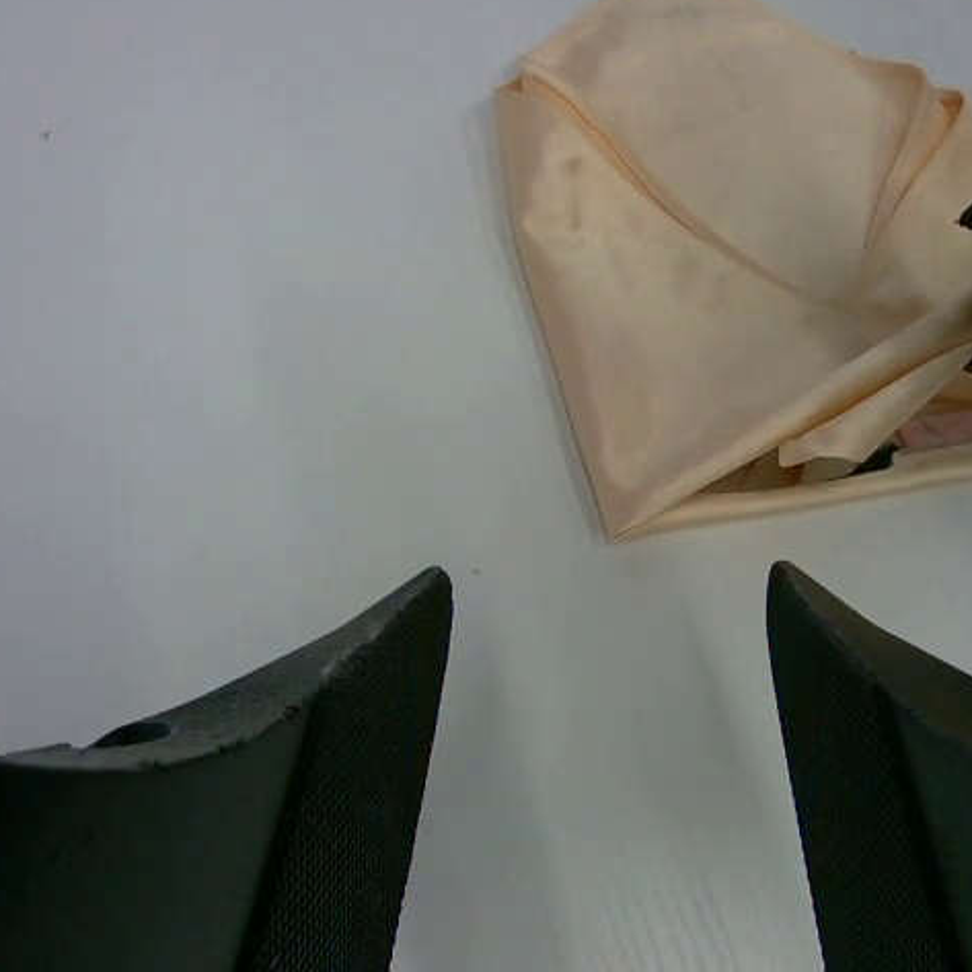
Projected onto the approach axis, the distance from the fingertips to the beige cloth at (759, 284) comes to eight inches.
